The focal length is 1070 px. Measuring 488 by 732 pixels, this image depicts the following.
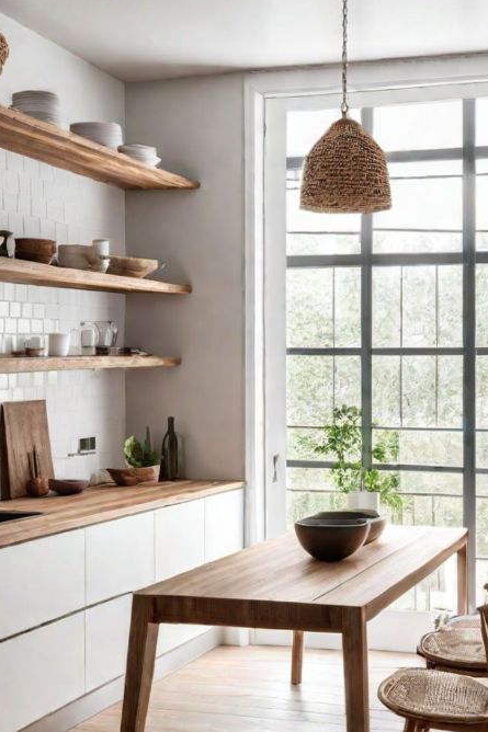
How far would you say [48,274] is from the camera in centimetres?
424

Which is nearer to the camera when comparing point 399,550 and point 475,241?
point 399,550

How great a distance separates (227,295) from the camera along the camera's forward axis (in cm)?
564

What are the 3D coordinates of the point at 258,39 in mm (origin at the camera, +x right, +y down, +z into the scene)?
(66, -1508, 5030)

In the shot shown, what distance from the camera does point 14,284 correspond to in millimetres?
4642

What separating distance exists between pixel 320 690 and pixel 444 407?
1.57m

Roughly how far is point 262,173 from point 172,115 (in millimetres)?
566

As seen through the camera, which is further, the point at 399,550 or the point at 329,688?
the point at 329,688

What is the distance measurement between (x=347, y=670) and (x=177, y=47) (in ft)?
10.8

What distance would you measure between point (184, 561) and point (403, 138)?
2382 mm

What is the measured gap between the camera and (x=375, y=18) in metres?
4.71

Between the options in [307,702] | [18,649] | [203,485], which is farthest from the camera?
[203,485]

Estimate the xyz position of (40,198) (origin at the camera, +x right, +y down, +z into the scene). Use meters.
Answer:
(-0.92, -0.75, 4.88)

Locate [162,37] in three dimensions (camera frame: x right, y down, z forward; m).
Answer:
(-0.37, -1.50, 4.96)

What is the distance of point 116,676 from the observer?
4.39 m

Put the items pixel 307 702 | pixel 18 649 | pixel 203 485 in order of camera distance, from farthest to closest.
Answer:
pixel 203 485, pixel 307 702, pixel 18 649

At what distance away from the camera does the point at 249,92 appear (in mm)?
5593

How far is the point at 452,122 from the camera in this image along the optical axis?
5402 millimetres

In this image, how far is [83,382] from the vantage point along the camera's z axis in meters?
5.30

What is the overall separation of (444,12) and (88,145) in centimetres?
162

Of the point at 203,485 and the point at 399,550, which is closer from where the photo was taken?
the point at 399,550

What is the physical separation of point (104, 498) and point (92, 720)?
969 mm

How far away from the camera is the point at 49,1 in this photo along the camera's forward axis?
4462mm
